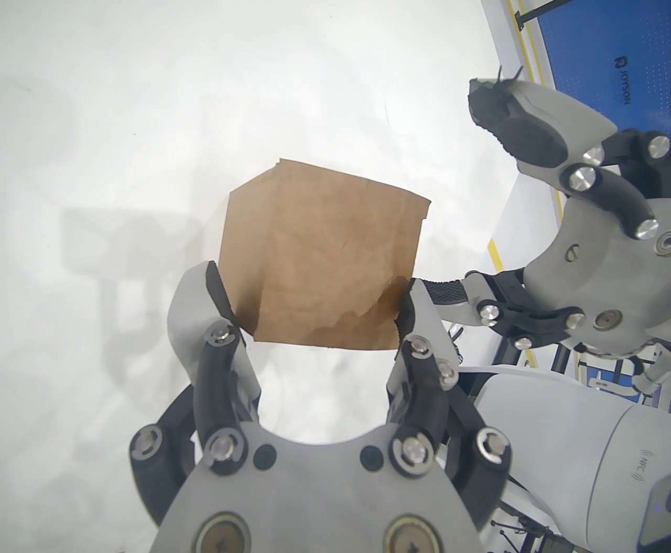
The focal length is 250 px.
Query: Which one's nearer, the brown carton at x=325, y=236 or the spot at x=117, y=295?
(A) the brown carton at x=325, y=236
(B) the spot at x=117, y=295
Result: (A)
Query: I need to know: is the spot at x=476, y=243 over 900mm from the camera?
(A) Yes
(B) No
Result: (B)
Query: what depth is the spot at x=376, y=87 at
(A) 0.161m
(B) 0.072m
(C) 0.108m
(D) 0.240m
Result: (D)
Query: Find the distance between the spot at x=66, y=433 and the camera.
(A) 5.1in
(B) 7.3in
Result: (A)
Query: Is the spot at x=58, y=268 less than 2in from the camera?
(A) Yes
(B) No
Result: (B)
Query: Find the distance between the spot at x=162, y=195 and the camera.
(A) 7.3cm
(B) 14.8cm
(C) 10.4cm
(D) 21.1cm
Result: (B)
